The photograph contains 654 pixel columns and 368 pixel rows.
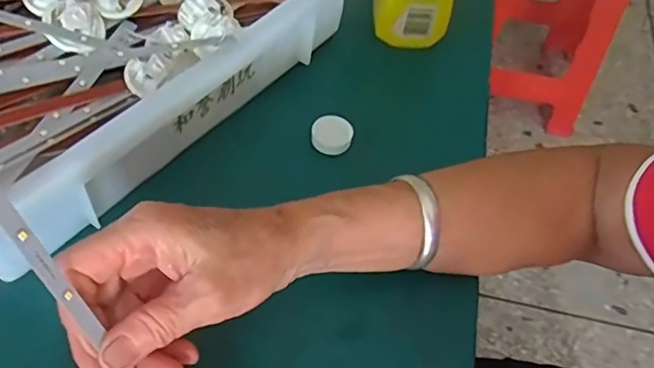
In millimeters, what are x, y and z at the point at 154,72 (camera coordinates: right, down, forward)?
(-111, -71, 359)

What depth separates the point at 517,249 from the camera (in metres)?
0.36

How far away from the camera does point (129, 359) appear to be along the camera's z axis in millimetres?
243

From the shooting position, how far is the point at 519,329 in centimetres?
117.1

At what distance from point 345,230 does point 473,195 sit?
10.3 centimetres

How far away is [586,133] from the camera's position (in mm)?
1529

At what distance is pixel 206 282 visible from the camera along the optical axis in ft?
0.82

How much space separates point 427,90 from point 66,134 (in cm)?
33.7

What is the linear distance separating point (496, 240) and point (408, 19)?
0.700 ft

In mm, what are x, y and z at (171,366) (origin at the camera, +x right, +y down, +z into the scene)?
(-76, 89, 261)

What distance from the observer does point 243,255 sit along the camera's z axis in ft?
0.85

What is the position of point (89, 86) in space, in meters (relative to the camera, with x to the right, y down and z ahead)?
(-0.152, -0.061, 0.352)

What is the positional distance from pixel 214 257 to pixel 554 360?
3.552ft

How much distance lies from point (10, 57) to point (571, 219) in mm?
371

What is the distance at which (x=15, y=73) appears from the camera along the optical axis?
0.33 m

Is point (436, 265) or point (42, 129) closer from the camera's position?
point (42, 129)

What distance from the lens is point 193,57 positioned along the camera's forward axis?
38.5cm

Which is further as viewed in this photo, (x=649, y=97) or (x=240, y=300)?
(x=649, y=97)

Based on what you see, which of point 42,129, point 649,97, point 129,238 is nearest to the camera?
point 129,238

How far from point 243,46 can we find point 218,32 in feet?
0.07

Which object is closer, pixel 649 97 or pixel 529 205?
pixel 529 205

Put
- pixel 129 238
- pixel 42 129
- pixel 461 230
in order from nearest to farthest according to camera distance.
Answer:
pixel 129 238 → pixel 42 129 → pixel 461 230

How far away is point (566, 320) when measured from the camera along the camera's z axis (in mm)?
1191
